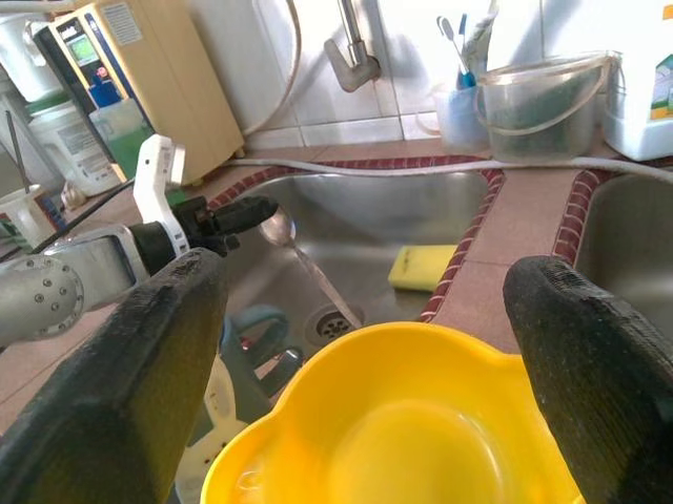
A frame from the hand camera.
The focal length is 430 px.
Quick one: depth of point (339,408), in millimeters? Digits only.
182

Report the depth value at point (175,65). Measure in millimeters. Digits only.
649

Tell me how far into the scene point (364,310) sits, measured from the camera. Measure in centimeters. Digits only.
58.7

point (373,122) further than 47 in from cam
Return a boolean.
false

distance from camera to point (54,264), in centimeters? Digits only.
27.7

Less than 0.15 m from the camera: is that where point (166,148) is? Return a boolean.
false

